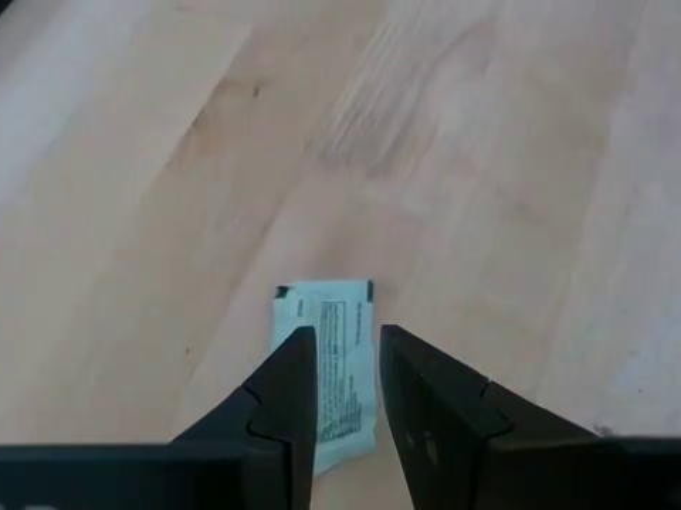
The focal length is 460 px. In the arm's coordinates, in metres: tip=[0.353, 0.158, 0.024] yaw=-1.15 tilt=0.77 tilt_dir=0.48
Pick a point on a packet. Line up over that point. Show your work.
Packet: pixel (327, 325)
Where the gripper would land: (342, 358)
Gap right in the picture ≈ -0.004 m
Gap up in the picture ≈ 0.009 m
Picture right, in the arm's axes = (cos(yaw), sin(yaw)) = (cos(-1.15), sin(-1.15)) = (0.408, -0.913)
Picture up, in the arm's axes = (-sin(yaw), cos(yaw)) = (0.913, 0.408)
Move = gap right × picture right + gap up × picture up = -0.004 × (0.408, -0.913) + 0.009 × (0.913, 0.408) = (0.007, 0.007) m
Goal = tip + move = (0.353, 0.158) + (0.007, 0.007) = (0.360, 0.165) m
Length of the move = √(0.007² + 0.007²) = 0.010 m
Lined up before moving (within 0.02 m)? 0.010 < 0.02, so yes
